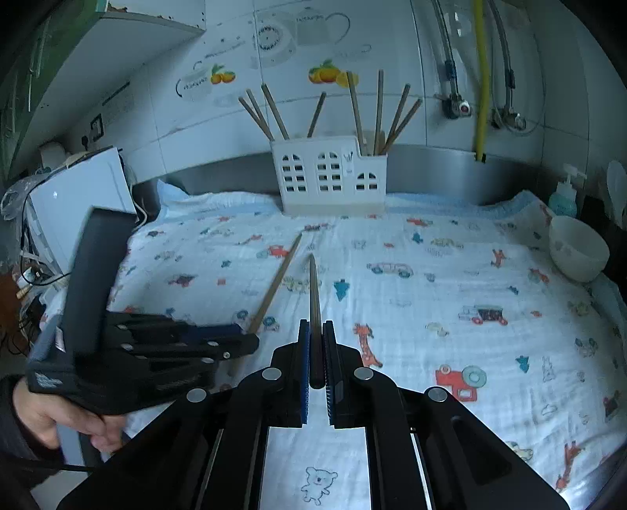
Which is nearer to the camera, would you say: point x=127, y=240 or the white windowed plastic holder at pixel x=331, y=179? Point x=127, y=240
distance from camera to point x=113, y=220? 8.5 centimetres
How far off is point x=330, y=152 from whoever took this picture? 35.0 centimetres
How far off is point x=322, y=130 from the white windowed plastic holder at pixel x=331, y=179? 14.8 centimetres
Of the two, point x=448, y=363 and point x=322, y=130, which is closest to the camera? Point x=448, y=363
